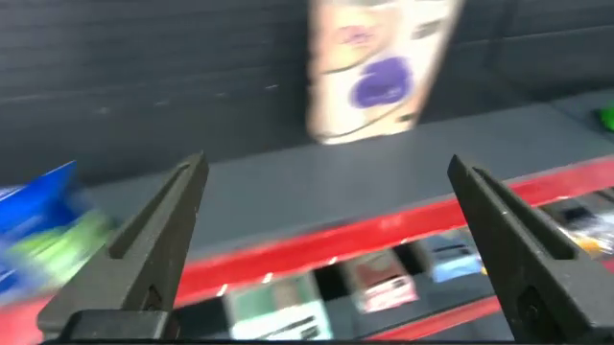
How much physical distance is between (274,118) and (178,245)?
0.42 metres

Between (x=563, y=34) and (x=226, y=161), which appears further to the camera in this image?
(x=563, y=34)

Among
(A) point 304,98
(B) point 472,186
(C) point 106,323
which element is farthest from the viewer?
(A) point 304,98

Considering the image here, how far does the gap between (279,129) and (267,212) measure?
163mm

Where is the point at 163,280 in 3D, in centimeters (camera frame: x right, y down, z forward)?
(-4.0, 3.0, 9.0)

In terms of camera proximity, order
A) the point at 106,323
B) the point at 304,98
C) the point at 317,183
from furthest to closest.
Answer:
the point at 304,98 → the point at 317,183 → the point at 106,323

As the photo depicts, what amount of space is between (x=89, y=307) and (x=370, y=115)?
0.40m

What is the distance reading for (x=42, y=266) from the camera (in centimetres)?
28.9

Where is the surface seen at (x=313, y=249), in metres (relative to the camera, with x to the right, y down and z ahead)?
(0.010, 0.082, 0.349)

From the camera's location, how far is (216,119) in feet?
1.66

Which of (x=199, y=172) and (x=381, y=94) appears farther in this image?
(x=381, y=94)

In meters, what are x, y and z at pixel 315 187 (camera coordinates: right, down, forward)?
(0.013, 0.015, 0.392)

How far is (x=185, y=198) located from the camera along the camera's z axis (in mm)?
109

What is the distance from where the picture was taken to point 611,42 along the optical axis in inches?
26.97

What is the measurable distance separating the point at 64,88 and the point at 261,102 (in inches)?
11.84

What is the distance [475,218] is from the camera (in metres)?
0.11

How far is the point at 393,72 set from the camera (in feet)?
1.27

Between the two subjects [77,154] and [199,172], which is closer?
[199,172]

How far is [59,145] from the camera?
467 mm

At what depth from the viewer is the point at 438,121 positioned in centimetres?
49.2

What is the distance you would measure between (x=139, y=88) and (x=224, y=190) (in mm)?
260

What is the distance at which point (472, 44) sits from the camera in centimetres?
61.8

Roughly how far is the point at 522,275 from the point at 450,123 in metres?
0.45
